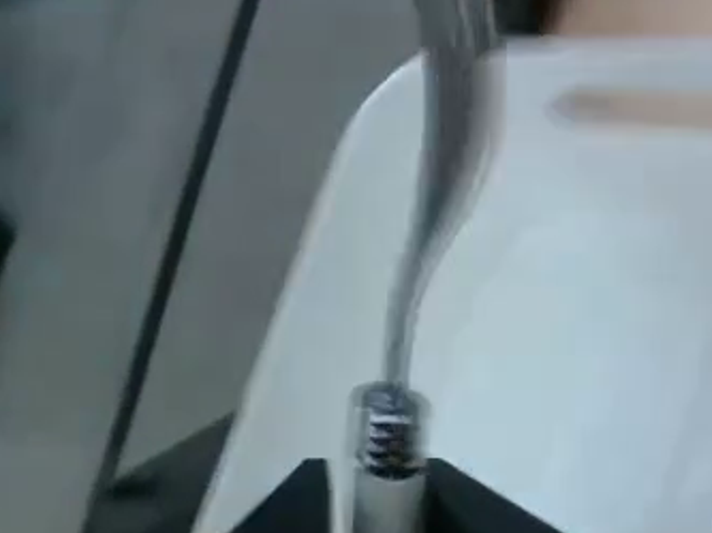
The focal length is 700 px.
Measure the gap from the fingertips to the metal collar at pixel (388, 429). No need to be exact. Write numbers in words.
Twenty-one millimetres
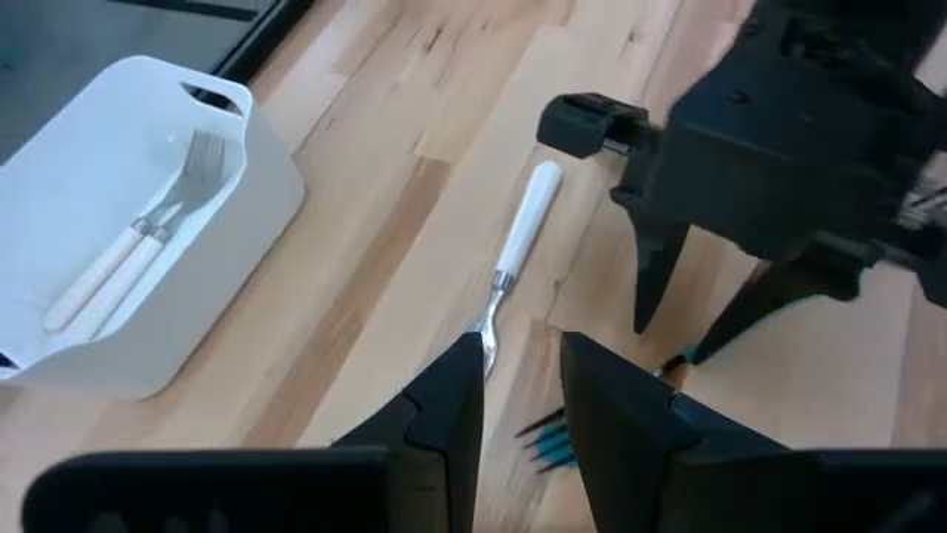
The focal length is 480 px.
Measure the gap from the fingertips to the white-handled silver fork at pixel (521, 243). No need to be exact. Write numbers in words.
One hundred eighty-one millimetres
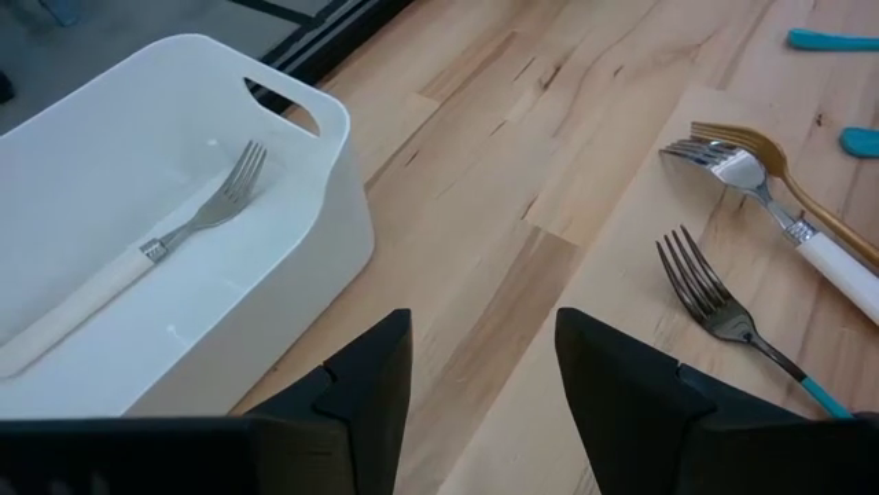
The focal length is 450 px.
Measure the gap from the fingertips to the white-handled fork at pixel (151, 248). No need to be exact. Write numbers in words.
Two hundred eighteen millimetres
